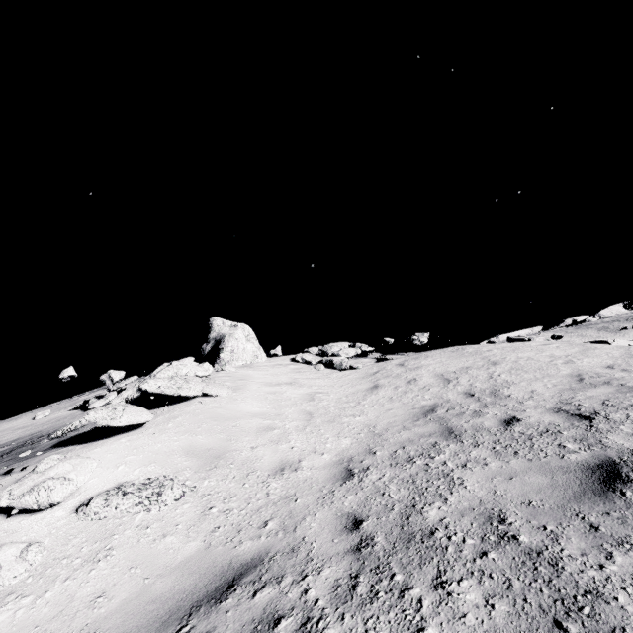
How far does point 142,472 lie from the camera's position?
192 inches

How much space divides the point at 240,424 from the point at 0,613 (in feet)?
13.2

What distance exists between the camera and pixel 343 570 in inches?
109

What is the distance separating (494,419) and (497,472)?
7.97 feet

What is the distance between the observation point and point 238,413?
7.28 metres

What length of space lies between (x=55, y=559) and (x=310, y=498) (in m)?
2.86

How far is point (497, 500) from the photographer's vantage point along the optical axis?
333cm

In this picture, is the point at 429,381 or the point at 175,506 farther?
the point at 429,381

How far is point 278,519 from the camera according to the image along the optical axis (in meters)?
3.88

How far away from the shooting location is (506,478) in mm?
3775

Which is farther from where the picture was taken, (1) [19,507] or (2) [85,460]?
(2) [85,460]

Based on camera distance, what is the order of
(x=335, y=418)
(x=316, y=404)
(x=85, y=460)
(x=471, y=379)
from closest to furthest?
1. (x=85, y=460)
2. (x=335, y=418)
3. (x=316, y=404)
4. (x=471, y=379)

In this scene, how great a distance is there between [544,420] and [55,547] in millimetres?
7236

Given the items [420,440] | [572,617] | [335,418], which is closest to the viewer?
[572,617]

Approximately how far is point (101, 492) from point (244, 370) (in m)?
8.38

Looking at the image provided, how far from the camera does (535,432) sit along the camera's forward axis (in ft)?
16.6

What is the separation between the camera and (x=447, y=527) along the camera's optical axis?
3.06 m

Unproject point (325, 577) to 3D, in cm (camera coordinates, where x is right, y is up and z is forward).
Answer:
(8, -225, 273)

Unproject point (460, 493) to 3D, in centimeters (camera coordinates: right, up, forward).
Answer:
(165, -203, 363)

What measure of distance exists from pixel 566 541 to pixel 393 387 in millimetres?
7249

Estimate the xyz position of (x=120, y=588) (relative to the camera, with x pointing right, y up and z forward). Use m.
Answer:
(-1.90, -2.64, 3.07)

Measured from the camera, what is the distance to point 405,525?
323 cm

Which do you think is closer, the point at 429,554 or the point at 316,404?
the point at 429,554
